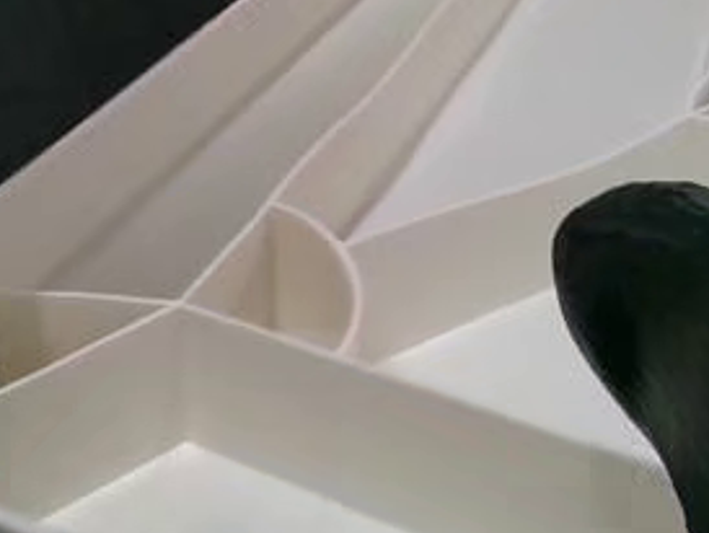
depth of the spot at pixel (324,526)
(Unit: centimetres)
Around 16.2 cm.
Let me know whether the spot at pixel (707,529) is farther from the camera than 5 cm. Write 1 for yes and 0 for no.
1
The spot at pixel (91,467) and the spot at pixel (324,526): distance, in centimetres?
Around 3.7 cm.
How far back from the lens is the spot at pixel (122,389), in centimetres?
Around 16.3 cm.
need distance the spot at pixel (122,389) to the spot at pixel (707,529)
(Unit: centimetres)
Around 9.7 cm.
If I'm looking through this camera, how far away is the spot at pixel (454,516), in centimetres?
Around 16.1 cm.
